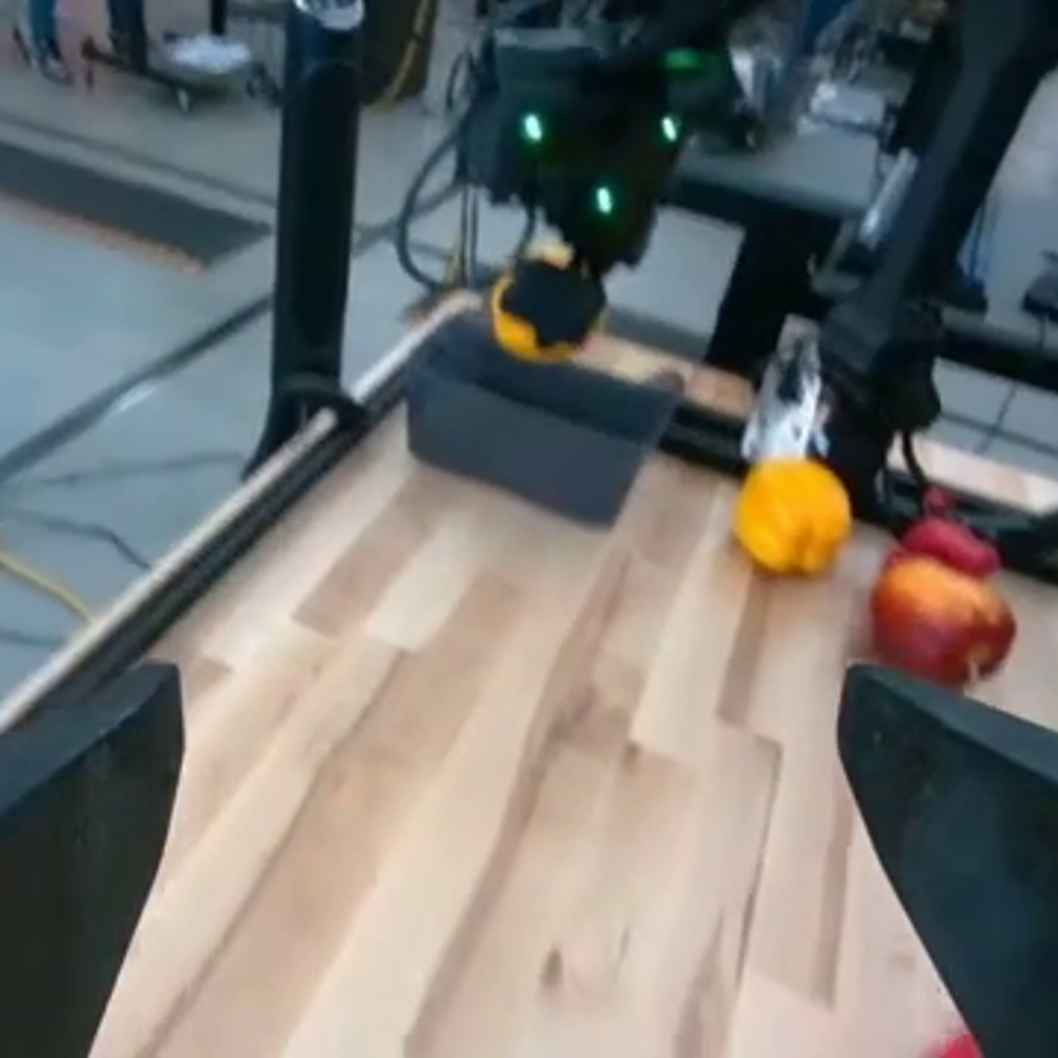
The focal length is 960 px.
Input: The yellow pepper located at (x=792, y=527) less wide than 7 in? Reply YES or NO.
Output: YES
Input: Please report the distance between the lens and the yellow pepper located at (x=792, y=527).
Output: approximately 67.4 cm
